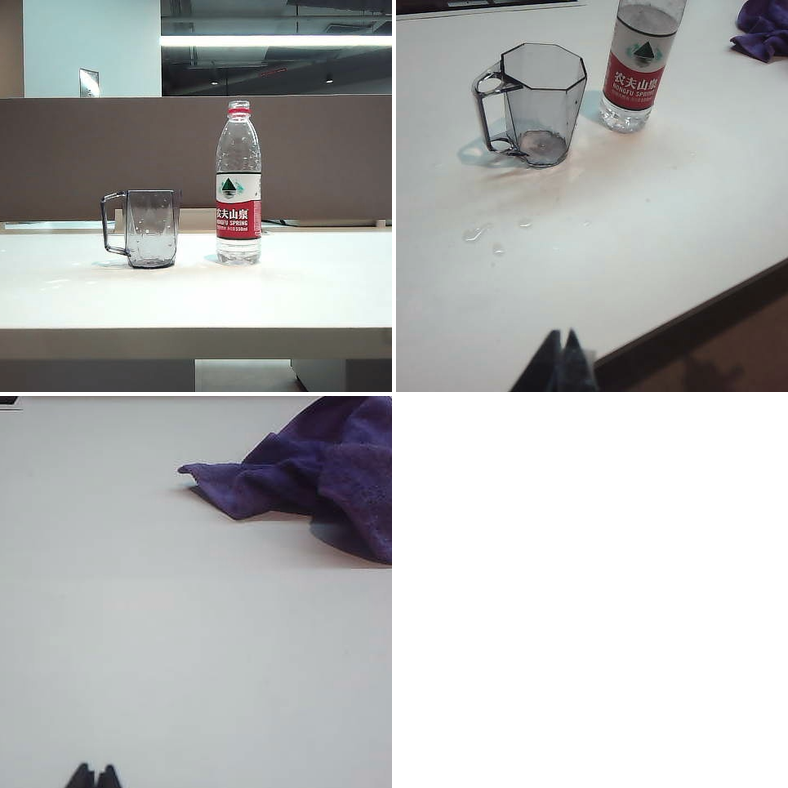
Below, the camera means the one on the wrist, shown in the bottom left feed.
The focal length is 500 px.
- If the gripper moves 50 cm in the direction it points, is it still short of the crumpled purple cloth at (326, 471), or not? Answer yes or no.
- no
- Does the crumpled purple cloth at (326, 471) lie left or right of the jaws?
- right
